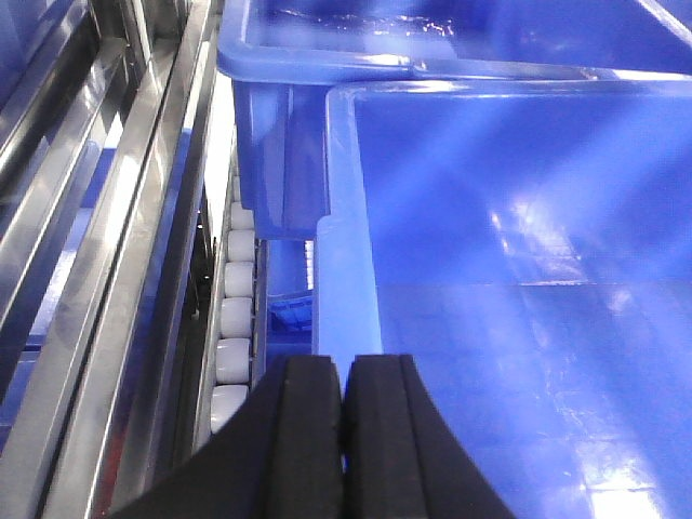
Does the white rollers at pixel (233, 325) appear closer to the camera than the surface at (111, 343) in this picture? Nope.
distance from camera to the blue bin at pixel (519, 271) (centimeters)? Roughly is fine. 42
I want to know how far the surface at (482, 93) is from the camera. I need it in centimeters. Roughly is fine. 31
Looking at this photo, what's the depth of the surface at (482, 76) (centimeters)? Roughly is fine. 33
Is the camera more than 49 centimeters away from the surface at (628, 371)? Nope.
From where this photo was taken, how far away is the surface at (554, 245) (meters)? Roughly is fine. 0.40
